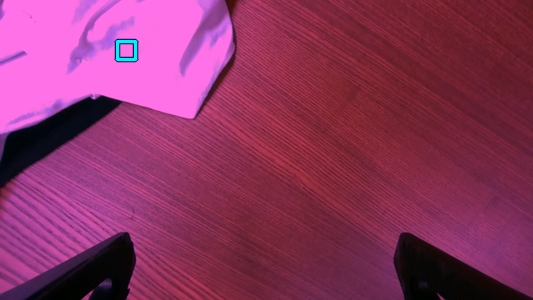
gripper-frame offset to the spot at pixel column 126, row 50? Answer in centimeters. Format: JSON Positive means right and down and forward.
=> {"right_cm": -10.0, "down_cm": -5.2, "forward_cm": 13.4}
